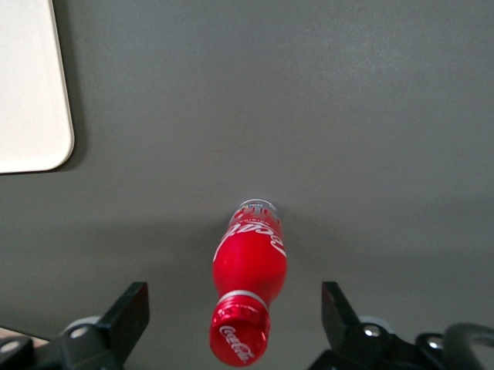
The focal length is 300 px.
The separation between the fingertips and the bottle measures 2.0cm.
